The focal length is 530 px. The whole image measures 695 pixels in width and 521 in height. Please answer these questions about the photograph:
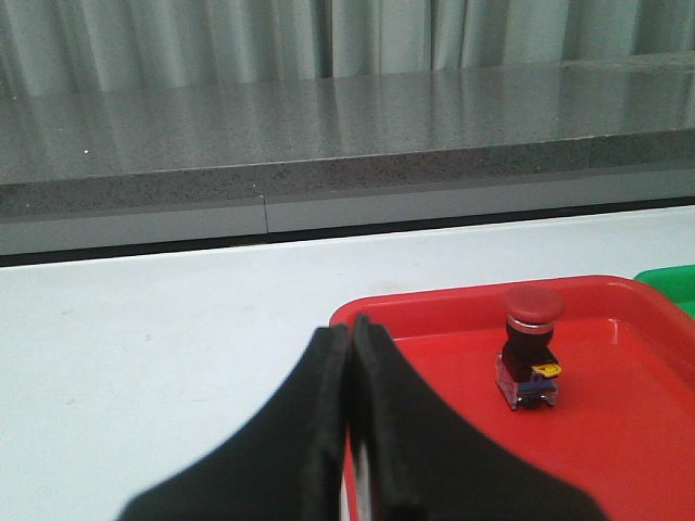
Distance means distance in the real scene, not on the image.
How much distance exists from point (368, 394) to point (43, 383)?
41.4cm

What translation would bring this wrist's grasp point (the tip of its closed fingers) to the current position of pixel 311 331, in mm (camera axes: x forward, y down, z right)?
(348, 48, -32)

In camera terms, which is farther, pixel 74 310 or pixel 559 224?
pixel 559 224

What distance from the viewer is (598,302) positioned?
1.464 feet

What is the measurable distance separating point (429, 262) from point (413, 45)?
26.36 inches

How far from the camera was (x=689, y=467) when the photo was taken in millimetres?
314

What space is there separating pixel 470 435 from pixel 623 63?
4.096ft

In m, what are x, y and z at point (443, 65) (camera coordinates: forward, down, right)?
(1.115, -0.359, 0.198)

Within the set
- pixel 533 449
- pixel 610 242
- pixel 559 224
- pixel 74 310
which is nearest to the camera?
pixel 533 449

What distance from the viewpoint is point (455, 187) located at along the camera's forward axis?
24.28 inches

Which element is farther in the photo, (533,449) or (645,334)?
(645,334)

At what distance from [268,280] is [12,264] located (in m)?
0.30

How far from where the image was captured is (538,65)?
1118 mm

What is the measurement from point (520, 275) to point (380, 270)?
14.0 centimetres

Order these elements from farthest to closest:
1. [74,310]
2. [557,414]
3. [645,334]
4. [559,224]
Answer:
1. [559,224]
2. [74,310]
3. [645,334]
4. [557,414]

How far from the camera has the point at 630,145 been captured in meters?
0.61

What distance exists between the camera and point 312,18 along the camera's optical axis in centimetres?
104.6

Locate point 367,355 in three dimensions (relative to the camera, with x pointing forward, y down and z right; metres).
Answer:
(0.096, 0.021, 0.003)

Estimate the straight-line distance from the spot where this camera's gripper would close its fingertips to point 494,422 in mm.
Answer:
272

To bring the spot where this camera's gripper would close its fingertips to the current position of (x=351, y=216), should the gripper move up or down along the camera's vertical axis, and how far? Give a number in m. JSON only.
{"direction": "up", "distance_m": 0.059}

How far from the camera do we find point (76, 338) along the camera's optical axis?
46.7 centimetres

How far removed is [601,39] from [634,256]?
0.80 metres

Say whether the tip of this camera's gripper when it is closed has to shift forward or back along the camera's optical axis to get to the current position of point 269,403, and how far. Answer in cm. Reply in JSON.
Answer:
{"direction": "back", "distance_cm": 3.6}

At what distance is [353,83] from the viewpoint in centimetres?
103.2

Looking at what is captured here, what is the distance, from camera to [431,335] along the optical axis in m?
0.44

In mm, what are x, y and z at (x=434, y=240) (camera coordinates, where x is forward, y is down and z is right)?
(610, 2, 99)

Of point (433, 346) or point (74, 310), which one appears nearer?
point (433, 346)
